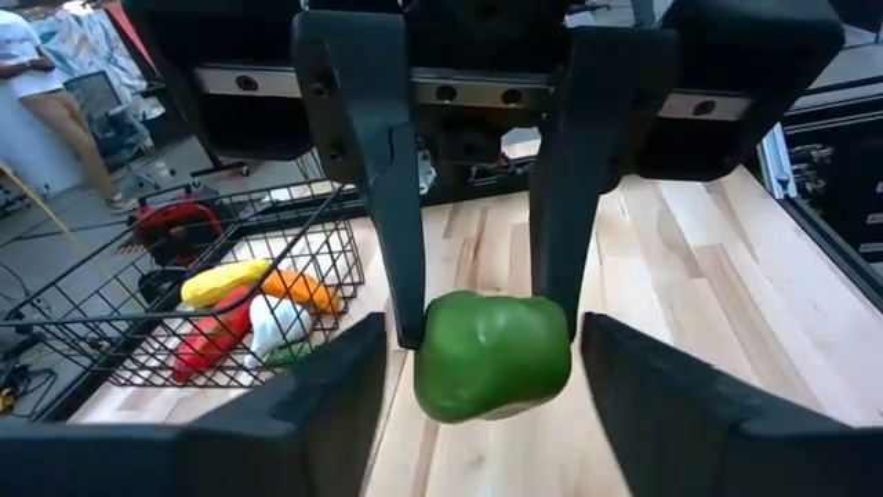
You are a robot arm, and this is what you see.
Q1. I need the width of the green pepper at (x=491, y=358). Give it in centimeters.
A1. My estimate is 3.2 centimeters.

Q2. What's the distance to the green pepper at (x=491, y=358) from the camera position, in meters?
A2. Somewhere near 0.084 meters.

